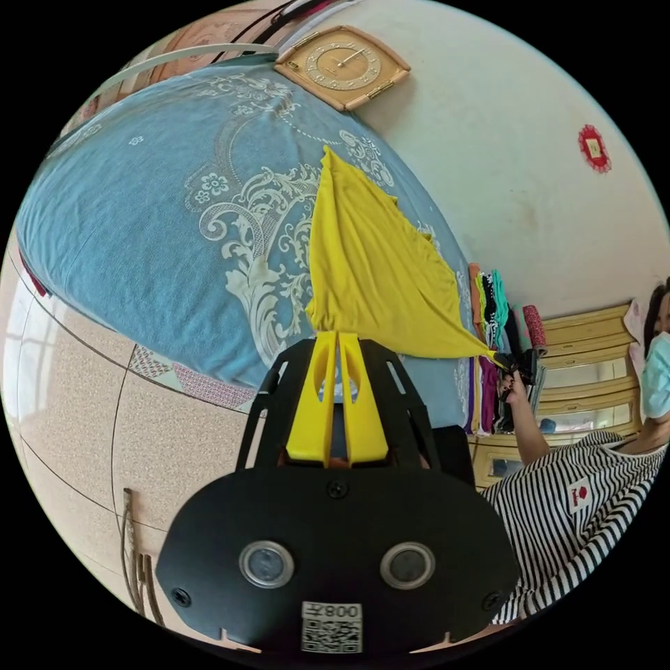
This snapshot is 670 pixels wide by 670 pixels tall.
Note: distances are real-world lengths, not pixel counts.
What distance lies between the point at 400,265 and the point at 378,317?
204 millimetres

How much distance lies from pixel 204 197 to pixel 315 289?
224 mm

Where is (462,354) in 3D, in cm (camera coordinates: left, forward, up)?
(-50.9, 70.6, -6.1)

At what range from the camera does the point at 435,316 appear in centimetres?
60.3

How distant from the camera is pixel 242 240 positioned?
235mm

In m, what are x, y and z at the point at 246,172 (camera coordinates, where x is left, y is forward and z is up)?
(0.158, 0.239, 0.285)

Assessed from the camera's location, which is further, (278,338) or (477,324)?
(477,324)

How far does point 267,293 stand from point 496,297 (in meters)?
1.312

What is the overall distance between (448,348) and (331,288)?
0.531 metres

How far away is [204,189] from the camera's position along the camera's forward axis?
0.638ft

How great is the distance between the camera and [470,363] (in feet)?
2.849

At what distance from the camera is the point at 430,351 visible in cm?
54.8

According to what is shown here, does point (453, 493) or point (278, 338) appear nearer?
point (453, 493)

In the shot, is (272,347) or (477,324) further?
(477,324)

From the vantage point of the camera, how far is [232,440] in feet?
2.361

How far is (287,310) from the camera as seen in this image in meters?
0.267

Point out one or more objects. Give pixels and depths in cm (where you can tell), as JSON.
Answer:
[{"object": "blue patterned bedspread", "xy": [139, 209]}, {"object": "yellow short sleeve", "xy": [370, 272], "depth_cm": 39.9}, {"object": "stacked folded clothes", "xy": [499, 314], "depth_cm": 91.7}]

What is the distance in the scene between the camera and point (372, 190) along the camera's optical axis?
43.9cm
